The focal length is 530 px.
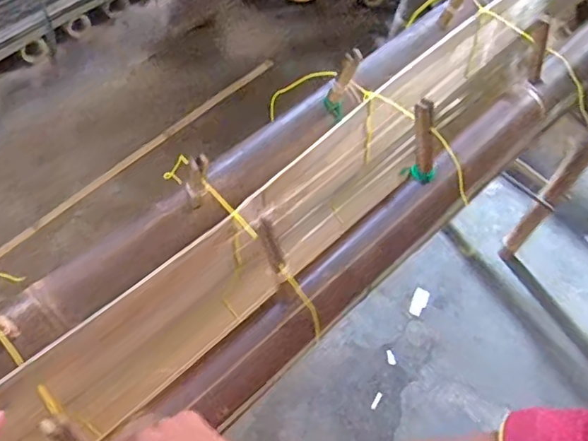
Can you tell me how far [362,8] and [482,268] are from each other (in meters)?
1.033

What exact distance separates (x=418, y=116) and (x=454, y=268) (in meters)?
1.048

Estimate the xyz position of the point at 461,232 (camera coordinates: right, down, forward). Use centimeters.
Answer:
(45.6, 3.2, 149.0)

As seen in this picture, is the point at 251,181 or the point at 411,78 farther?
the point at 411,78

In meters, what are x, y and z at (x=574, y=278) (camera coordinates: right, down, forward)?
(0.747, 0.156, 1.470)

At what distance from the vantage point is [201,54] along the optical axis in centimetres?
180.8

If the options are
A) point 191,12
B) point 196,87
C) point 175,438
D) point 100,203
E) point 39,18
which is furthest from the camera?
point 196,87

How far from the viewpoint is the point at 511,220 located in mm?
1628

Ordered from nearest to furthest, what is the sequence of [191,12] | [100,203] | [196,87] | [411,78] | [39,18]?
[411,78] → [39,18] → [100,203] → [191,12] → [196,87]

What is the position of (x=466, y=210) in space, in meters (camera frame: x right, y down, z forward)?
(0.511, -0.028, 1.613)

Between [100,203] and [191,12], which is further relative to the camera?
[191,12]

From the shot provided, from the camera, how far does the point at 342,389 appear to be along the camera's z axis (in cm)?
127.3

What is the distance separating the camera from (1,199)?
4.892ft

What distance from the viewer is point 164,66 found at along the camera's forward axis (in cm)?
170.8

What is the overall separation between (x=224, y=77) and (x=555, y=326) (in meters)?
1.318

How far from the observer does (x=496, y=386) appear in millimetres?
1305

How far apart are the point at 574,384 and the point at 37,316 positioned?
132.3 centimetres

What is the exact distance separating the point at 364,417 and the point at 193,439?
100.2 cm

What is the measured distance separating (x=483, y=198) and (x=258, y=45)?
3.106 feet

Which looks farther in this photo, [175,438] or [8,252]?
[8,252]

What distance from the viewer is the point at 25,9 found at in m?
1.182

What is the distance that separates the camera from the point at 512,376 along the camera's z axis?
1.327 meters

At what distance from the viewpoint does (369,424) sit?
48.89 inches
